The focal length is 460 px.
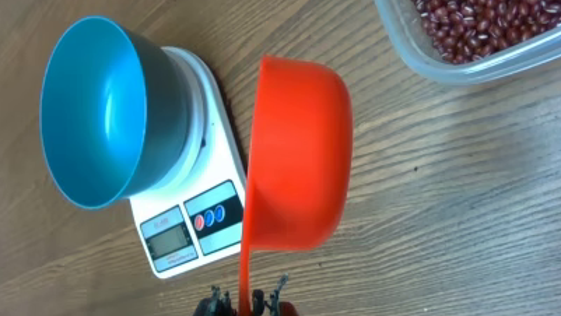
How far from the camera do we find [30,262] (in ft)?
2.160

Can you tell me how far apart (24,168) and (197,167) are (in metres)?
0.396

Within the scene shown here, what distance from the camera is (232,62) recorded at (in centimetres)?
42.7

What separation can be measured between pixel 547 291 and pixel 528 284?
0.036 ft

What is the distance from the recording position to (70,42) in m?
0.412

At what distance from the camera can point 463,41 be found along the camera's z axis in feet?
0.874

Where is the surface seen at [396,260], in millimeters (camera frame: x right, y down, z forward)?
(85, 75, 336)

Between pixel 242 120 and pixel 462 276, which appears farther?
pixel 242 120

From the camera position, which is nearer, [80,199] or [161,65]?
[161,65]

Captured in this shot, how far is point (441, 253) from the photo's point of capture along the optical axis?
1.042 feet

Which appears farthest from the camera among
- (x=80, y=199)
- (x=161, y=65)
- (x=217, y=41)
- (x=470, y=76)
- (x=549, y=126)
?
(x=217, y=41)

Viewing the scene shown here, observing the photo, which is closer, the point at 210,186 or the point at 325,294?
the point at 325,294

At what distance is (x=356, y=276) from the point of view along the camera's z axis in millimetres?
355

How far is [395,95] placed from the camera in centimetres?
33.6

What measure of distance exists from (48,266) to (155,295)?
23.6 centimetres

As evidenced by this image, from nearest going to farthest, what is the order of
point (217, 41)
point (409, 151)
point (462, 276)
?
1. point (462, 276)
2. point (409, 151)
3. point (217, 41)

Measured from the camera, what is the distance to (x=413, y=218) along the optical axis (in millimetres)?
329

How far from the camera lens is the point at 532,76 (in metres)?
0.285

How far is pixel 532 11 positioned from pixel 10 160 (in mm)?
722

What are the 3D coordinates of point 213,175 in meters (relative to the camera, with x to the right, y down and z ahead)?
(-0.061, 0.016, 0.412)

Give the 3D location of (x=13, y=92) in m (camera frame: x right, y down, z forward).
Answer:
(-0.419, -0.102, 0.691)

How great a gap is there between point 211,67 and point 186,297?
0.234 metres

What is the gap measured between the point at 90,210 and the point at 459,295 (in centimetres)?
44.5
